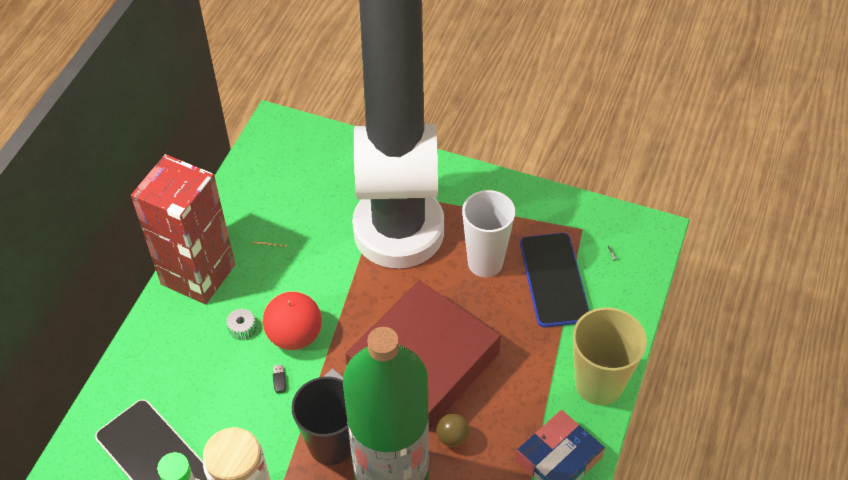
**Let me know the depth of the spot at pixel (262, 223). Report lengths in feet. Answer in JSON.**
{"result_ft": 5.3}

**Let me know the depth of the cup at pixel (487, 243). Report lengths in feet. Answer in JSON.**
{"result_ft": 4.9}

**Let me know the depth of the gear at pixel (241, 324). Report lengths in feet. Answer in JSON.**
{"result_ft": 4.9}

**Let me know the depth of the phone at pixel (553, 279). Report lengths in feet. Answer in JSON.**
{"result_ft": 5.1}

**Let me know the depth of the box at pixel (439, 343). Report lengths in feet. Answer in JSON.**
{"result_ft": 4.7}

